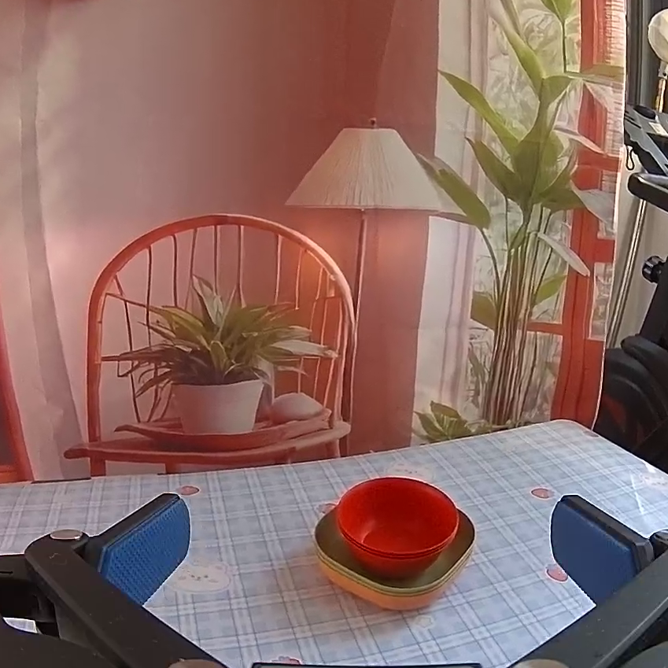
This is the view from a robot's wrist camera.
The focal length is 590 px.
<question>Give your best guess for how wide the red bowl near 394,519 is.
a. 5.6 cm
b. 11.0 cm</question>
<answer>b</answer>
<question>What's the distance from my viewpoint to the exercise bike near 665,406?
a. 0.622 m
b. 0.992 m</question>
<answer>b</answer>
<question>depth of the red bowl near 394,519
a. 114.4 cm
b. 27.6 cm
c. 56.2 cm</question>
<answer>c</answer>
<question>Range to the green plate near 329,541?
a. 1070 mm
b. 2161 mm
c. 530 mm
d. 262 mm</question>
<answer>c</answer>
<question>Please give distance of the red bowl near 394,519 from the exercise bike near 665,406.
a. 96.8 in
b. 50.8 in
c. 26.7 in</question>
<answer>c</answer>
